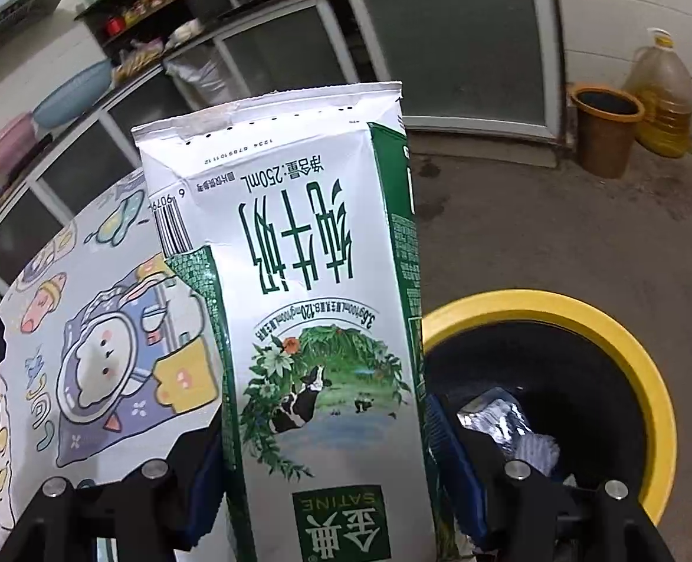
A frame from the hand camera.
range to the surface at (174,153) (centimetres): 8.3
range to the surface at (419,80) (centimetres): 107.5
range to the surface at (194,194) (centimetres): 8.2
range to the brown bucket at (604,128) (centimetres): 84.2
